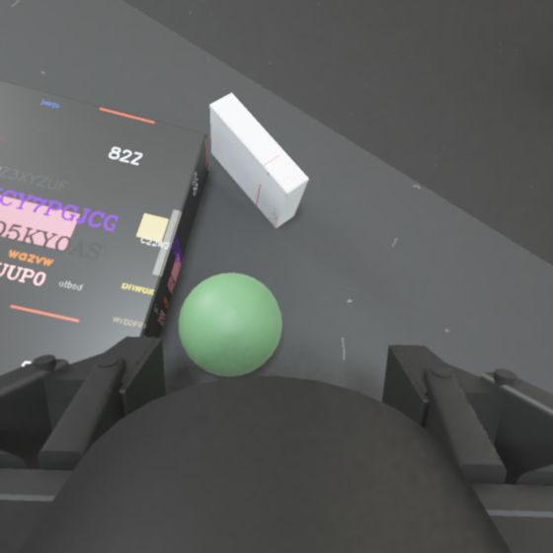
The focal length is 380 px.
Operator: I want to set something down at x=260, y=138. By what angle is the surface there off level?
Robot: 0 degrees.
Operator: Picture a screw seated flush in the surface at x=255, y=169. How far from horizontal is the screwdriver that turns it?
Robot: 0 degrees.
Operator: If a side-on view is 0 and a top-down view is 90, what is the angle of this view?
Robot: 70 degrees.
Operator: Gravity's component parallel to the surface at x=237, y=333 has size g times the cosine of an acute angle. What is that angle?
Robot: 68 degrees.
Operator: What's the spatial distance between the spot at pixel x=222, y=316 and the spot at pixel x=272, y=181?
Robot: 0.068 m.
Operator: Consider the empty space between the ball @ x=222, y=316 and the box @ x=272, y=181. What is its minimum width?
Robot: 0.038 m.
